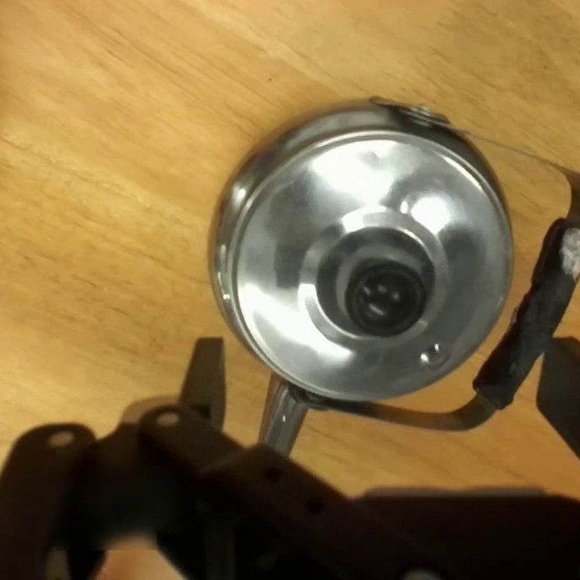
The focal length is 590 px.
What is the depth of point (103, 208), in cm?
26.3
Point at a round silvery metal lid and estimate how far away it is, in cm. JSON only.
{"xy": [362, 256], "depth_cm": 17.2}
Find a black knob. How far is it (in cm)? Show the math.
Position in the image: (384, 288)
Endpoints: (345, 298), (425, 298)
Span in pixels = 425 - 345 = 80 px
True span ≈ 2.4 cm
Depth = focal length × true span / span in pixels = 590 × 2.4 / 80 = 17.7 cm
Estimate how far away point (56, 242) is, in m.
0.269
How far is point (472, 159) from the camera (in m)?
0.186
